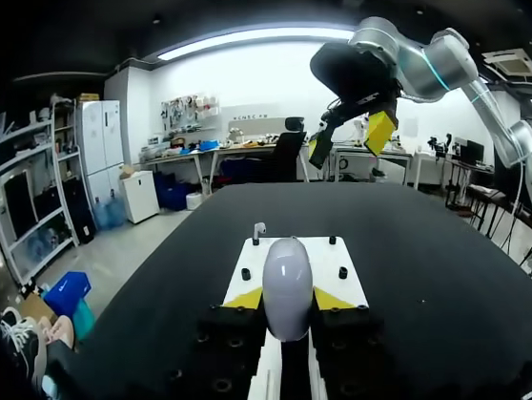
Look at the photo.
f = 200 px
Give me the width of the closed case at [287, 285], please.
2.2 cm
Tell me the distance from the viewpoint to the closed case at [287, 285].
8.1 cm
